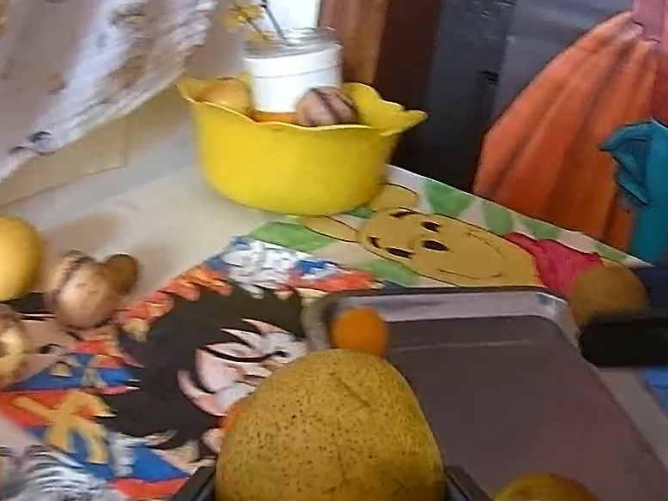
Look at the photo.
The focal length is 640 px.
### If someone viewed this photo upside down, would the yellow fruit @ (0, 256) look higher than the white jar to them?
yes

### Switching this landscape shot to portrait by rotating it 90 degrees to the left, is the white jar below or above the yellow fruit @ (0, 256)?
above

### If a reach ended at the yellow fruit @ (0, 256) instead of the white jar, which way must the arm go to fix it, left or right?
right

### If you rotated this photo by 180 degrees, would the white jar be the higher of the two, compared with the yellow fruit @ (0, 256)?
no

